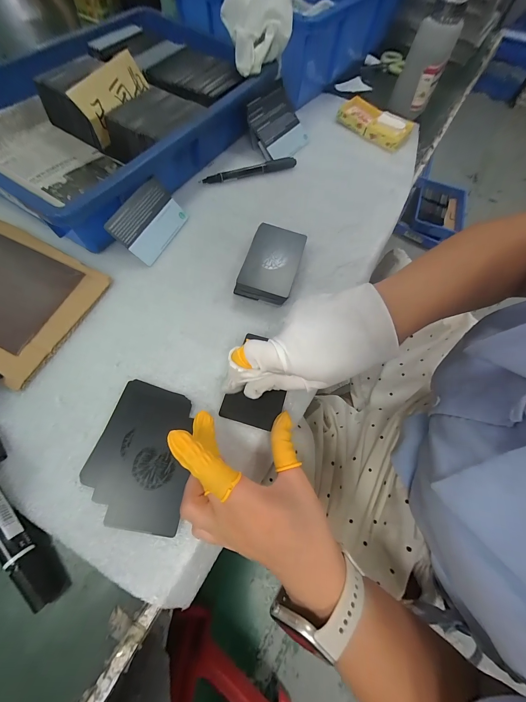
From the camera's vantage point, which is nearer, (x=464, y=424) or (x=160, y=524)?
(x=160, y=524)

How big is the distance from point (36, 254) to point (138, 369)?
16.8cm

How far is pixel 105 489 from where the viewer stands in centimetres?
19.9

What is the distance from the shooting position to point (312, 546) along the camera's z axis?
0.17m

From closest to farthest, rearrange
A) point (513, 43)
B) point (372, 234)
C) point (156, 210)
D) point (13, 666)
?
point (13, 666)
point (156, 210)
point (372, 234)
point (513, 43)

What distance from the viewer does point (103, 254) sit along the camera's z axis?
0.28 metres

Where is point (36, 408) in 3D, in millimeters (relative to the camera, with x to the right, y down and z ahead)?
(-189, 48, 216)

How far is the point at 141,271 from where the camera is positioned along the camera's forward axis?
0.27 metres

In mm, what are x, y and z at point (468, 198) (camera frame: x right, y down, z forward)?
(1128, -838, 1421)

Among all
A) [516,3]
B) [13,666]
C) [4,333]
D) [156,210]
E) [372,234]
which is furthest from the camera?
[516,3]

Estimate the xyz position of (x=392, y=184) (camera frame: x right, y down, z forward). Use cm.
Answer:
(18.2, -23.4, 36.5)

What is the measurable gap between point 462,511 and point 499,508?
2.3cm

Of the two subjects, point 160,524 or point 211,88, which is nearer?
point 160,524

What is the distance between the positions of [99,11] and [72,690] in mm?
798

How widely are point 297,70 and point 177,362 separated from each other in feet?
1.65

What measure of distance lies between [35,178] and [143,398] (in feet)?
1.00

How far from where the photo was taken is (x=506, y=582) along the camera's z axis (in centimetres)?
14.1

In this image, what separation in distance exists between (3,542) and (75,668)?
3.61 inches

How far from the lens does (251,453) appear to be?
0.737ft

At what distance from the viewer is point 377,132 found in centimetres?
38.5

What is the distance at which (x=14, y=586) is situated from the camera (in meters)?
0.17

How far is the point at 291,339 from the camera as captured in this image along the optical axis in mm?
193
